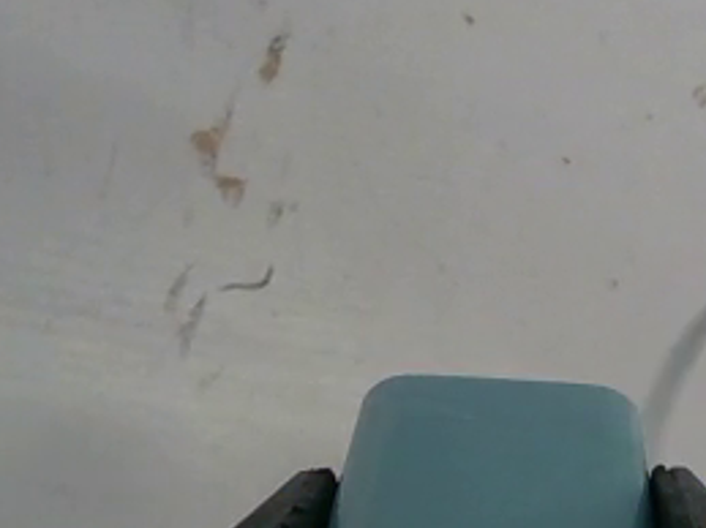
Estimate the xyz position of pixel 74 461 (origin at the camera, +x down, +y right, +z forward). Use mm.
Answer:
(52, -72, 296)

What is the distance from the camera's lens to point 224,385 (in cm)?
31.2

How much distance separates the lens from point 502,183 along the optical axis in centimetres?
35.0

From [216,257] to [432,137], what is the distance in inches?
3.12

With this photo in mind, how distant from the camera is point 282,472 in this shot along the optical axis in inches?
12.39

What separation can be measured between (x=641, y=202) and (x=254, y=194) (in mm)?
139

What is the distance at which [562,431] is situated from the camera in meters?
0.135

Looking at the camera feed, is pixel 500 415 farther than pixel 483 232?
No

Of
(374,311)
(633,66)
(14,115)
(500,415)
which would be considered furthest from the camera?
(633,66)

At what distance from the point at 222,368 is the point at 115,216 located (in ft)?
0.166

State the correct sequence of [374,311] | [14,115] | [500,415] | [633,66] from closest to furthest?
1. [500,415]
2. [14,115]
3. [374,311]
4. [633,66]

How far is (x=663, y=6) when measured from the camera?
0.382 m

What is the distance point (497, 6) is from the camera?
0.356 meters

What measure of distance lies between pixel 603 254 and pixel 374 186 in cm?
8.6

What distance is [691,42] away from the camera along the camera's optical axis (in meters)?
0.385

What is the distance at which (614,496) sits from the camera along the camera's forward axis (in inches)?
4.84

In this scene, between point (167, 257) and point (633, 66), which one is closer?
point (167, 257)

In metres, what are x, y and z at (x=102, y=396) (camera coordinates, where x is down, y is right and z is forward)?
(0.036, -0.065, 0.300)

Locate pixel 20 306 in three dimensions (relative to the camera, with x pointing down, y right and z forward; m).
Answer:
(0.011, -0.084, 0.295)

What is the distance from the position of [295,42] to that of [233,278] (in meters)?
0.074

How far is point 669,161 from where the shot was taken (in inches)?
14.78

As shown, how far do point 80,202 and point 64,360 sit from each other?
0.042m
